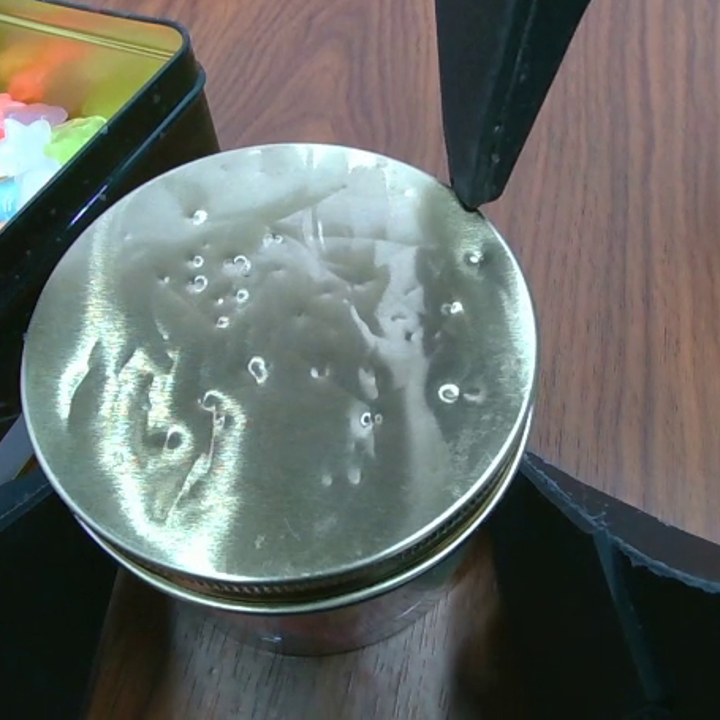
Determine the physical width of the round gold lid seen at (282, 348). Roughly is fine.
3 inches
